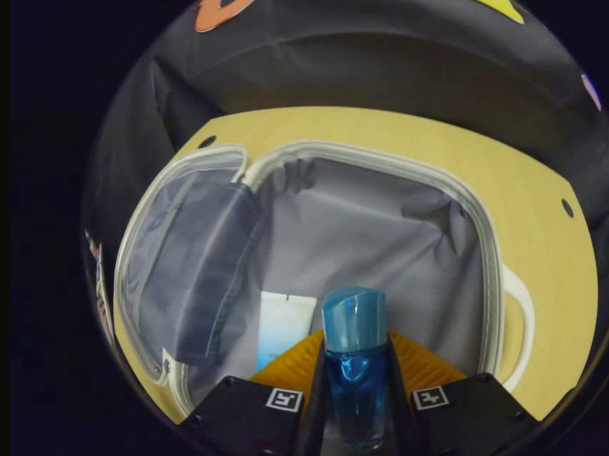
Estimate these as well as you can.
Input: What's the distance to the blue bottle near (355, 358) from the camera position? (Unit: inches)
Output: 4 in
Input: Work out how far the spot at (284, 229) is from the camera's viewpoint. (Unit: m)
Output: 0.26 m
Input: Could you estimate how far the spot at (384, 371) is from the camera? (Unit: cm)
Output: 9 cm
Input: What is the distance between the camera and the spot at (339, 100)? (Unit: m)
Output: 0.43 m
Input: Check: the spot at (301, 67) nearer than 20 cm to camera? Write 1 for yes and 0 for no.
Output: 0
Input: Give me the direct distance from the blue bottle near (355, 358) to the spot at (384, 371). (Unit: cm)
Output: 2 cm
